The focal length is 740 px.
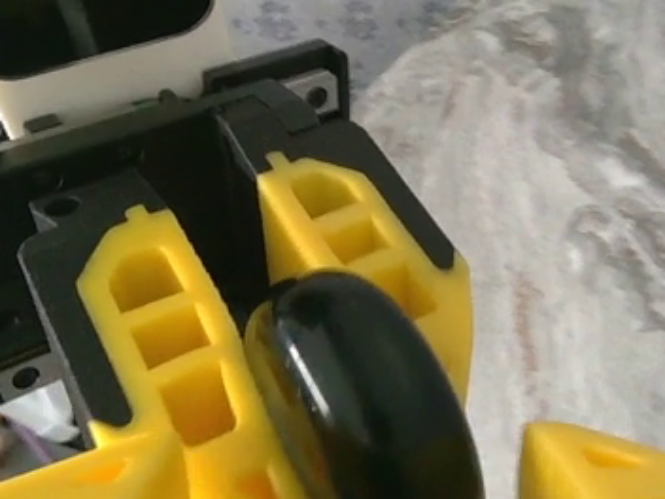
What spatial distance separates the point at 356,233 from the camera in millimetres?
134

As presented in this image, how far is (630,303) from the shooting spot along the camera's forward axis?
432 millimetres

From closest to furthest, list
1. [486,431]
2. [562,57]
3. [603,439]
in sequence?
[603,439] < [486,431] < [562,57]

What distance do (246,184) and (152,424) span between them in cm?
5.3

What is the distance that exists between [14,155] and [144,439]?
0.240 ft

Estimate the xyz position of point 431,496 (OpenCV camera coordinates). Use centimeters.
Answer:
(1.2, 3.0, 9.4)

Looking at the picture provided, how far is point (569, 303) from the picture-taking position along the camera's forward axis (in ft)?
1.507

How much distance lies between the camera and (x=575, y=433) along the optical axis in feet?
0.287

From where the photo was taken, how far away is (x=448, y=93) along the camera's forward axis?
25.14 inches

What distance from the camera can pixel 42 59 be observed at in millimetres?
125

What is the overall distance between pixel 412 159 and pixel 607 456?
55.5cm

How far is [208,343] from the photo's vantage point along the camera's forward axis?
0.393ft

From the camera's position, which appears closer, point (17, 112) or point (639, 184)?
point (17, 112)

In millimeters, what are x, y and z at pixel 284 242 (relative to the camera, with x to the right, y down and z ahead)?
(-9, -1, 134)

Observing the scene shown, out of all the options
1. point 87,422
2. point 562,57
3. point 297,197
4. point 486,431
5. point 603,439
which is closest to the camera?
point 603,439

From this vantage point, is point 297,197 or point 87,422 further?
point 297,197

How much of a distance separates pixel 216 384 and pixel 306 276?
0.021m

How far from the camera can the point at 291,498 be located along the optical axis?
0.344ft

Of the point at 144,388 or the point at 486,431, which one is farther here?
the point at 486,431

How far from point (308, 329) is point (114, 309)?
34mm

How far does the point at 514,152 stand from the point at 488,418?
0.665ft

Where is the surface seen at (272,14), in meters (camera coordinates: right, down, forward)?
(-0.059, -0.233, 0.713)

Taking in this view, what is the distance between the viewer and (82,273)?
0.120 metres
